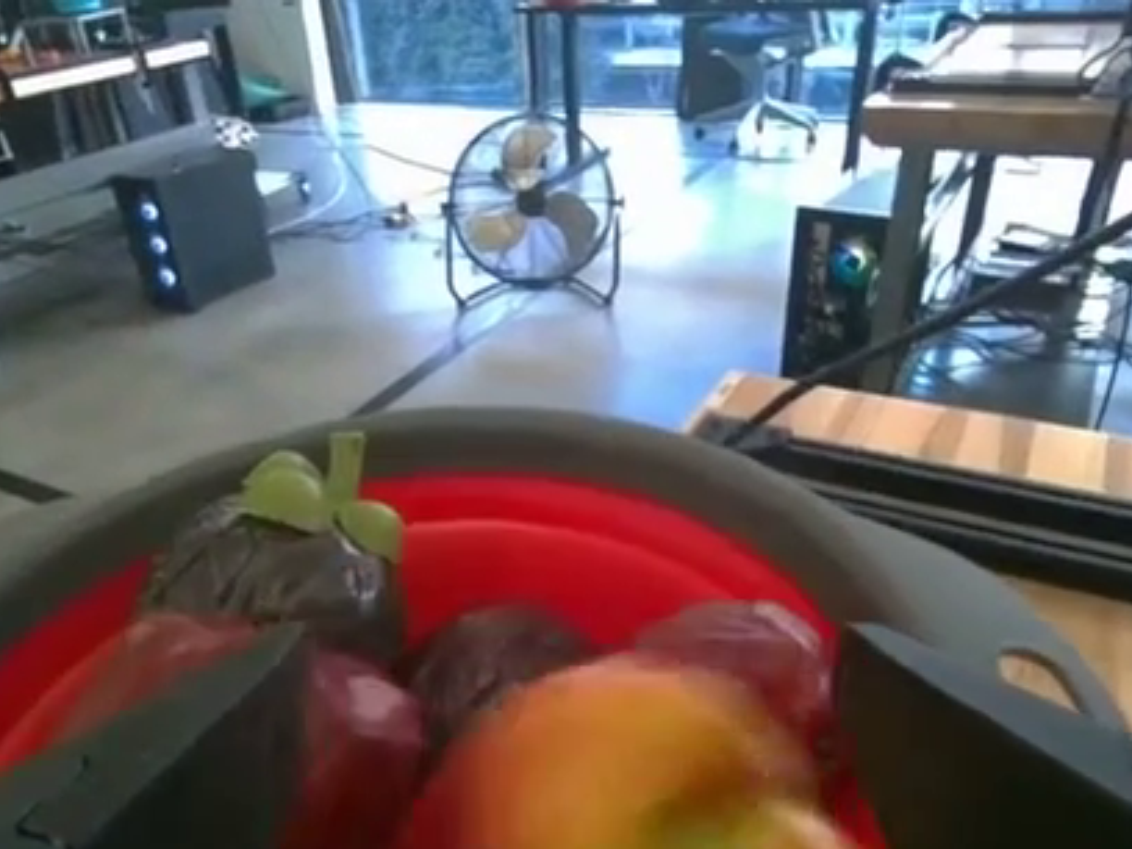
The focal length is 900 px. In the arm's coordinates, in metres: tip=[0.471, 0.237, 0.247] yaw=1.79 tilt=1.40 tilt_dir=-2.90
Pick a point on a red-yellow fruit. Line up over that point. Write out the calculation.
Red-yellow fruit: at (642, 830)
Where the gripper would land: (591, 670)
Gap right in the picture ≈ 0.003 m
Gap up in the picture ≈ -0.021 m
Picture right, in the arm's axes = (cos(yaw), sin(yaw)) = (cos(1.79), sin(1.79)) = (-0.217, 0.976)
Picture up, in the arm's axes = (-sin(yaw), cos(yaw)) = (-0.976, -0.217)
Move = gap right × picture right + gap up × picture up = 0.003 × (-0.217, 0.976) + (-0.021) × (-0.976, -0.217) = (0.020, 0.007) m
New position = tip + move = (0.471, 0.237) + (0.020, 0.007) = (0.491, 0.244) m
Distance to move = √(0.020² + 0.007²) = 0.021 m
Lined up already (within 0.02 m)? 0.021 ≥ 0.02, so no
